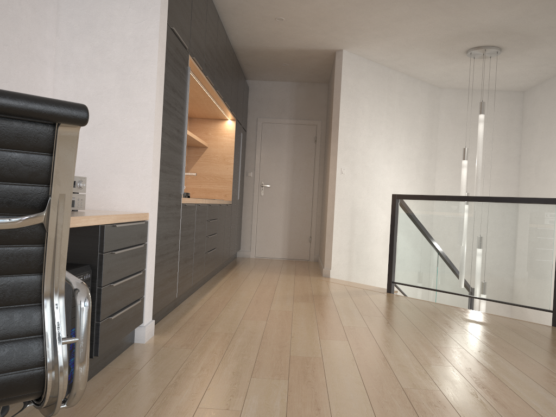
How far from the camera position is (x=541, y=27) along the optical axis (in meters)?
4.70

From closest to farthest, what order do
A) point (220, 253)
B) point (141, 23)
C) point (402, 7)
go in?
point (141, 23), point (402, 7), point (220, 253)

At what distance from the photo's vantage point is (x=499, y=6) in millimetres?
4291

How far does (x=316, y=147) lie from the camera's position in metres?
7.28

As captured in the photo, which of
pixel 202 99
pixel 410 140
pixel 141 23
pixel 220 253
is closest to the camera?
pixel 141 23

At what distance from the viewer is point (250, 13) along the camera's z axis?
4735 mm

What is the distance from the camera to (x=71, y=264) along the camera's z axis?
210 centimetres

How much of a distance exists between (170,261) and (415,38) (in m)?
3.65

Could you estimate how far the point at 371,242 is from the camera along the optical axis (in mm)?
6212

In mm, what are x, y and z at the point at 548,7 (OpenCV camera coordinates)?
(2383, -1775, 4248)

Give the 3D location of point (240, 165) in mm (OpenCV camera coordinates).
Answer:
(-519, -603, 6723)

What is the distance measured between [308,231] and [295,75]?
2307 mm

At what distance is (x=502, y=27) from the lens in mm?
4755

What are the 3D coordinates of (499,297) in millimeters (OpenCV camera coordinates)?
(1877, 753, 4086)

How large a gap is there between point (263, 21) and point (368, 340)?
340cm

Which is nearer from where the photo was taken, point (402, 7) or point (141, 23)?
point (141, 23)

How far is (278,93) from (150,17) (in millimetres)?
4653

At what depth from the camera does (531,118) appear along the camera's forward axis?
22.5ft

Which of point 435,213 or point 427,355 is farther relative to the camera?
point 435,213

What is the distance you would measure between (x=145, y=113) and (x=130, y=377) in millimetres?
1432

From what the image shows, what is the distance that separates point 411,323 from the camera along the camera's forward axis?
11.8ft

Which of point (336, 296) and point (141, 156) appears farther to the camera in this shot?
point (336, 296)

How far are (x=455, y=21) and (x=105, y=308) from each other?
4199 millimetres
